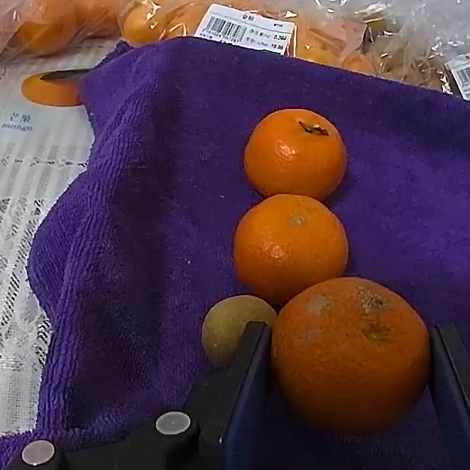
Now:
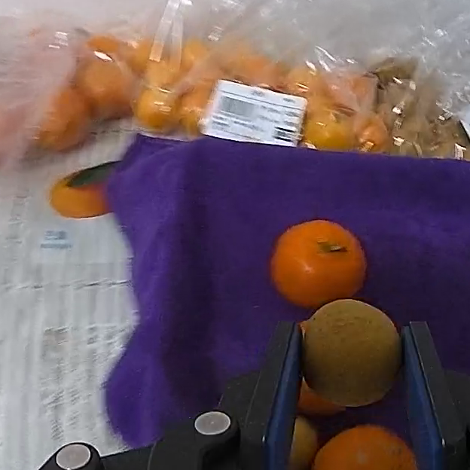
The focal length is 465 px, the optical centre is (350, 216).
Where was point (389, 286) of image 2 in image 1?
[367, 203]
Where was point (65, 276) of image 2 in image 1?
[21, 154]
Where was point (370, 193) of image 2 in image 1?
[353, 113]
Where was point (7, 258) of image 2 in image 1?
out of view
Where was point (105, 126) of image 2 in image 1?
[89, 42]
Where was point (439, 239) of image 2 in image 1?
[422, 170]
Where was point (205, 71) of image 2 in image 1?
out of view
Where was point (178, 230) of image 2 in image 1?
[148, 100]
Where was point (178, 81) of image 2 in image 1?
out of view
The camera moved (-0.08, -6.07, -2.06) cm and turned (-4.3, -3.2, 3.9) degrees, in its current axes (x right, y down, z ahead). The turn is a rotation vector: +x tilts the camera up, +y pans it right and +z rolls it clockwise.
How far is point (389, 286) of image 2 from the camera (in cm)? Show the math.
Match in image 1: (367, 203)
Lens distortion: small
Corrected for the turn = (367, 203) rotated by (4.3, 3.2, -3.9) degrees = (391, 166)
Shift in y = 166 - 286 = -120 px
Pixels from centre = 166 - 216 = -50 px
Depth = (focal length · move down - pixels from centre · move ahead) / shift = (465 · (-6.07) - (-50) · (-2.06)) / (-120) = (-2822.55 - 103) / (-120) = -2925.55 / (-120) = 24.4 cm
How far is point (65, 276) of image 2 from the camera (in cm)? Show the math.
Match in image 1: (21, 154)
Lens distortion: too large to triangulate
Estimated depth ≈ 19.6 cm
